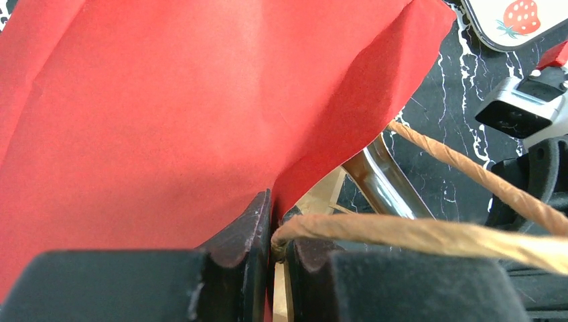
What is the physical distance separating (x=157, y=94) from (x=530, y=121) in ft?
0.918

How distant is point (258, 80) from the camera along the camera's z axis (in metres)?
0.200

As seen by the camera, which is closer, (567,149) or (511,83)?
(567,149)

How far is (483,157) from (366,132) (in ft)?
0.970

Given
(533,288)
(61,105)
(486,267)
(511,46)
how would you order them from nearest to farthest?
(486,267) < (533,288) < (61,105) < (511,46)

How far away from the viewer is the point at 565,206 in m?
0.171

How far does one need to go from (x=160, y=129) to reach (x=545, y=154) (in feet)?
0.823

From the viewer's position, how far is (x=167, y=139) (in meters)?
0.200

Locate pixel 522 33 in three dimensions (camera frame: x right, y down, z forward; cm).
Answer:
(29.6, -15.8, 34.7)

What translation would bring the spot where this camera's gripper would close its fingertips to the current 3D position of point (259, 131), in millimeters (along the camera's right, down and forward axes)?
(-11, -41, 48)

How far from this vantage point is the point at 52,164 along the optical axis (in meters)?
0.194

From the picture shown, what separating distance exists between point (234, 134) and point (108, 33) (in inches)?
4.38

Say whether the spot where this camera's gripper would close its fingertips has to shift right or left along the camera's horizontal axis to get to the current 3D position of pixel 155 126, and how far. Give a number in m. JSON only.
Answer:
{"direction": "left", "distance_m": 0.083}

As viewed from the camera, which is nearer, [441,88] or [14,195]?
[14,195]

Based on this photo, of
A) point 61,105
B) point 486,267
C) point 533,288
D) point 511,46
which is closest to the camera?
point 486,267

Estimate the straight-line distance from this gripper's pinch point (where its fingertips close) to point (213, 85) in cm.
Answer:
9.9

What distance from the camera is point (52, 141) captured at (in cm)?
19.4

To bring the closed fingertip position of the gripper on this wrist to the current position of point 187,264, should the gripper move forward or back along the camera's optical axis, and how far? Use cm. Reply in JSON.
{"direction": "back", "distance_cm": 11.3}

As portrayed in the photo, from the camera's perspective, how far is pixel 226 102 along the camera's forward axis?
0.657 feet

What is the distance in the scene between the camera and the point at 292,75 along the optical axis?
0.637ft

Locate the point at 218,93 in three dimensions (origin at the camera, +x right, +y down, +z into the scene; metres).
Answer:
(-0.042, -0.049, 0.200)

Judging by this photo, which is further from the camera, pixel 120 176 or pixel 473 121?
pixel 473 121

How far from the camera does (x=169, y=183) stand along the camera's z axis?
199mm

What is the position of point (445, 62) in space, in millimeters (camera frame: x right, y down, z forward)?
(201, -122, 346)

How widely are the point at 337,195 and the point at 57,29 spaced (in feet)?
0.939

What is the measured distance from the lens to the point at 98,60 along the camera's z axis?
7.76 inches

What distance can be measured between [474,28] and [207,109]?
32.9 centimetres
